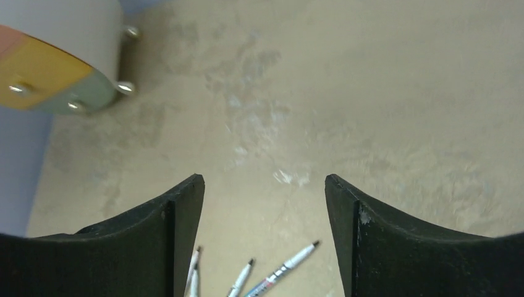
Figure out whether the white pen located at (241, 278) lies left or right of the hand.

Left.

